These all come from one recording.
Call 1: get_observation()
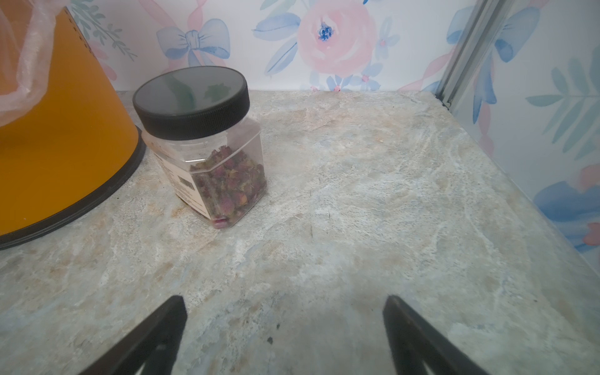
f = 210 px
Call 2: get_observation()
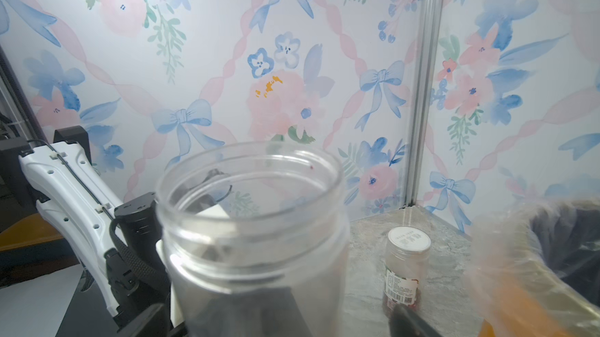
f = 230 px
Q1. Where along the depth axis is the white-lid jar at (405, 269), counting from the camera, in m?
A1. ~0.384 m

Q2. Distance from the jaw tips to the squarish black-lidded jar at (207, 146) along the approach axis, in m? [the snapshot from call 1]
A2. ~0.088 m

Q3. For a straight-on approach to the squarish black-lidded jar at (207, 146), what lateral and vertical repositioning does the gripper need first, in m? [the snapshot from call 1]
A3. Left by 0.060 m and up by 0.044 m

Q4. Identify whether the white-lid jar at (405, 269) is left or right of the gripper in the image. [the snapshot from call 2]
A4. Right

